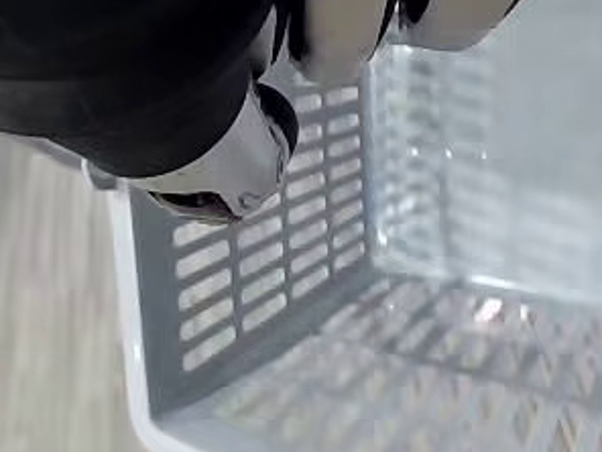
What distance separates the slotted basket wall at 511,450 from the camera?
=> 0.251 m
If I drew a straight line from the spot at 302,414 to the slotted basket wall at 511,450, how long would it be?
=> 0.079 m
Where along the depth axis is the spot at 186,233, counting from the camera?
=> 0.273 m
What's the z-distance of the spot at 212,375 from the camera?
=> 0.292 m
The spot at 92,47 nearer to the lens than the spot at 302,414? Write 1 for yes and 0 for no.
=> 1
